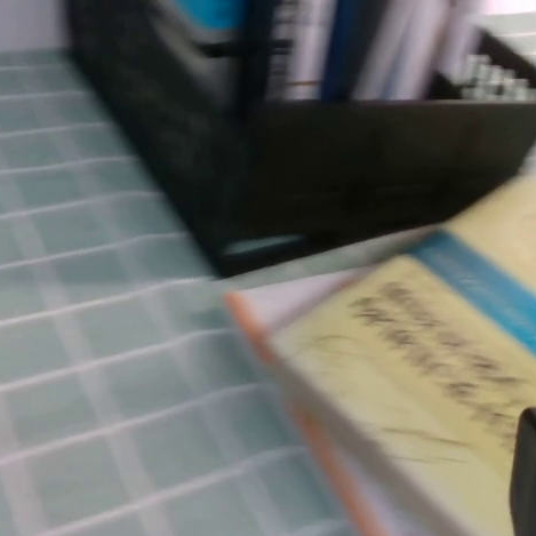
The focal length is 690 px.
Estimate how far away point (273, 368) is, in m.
0.351
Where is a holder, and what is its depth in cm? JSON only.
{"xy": [311, 177], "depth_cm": 38.6}
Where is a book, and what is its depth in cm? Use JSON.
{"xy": [527, 303], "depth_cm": 40.1}
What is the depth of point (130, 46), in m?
0.428
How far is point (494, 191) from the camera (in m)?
0.502
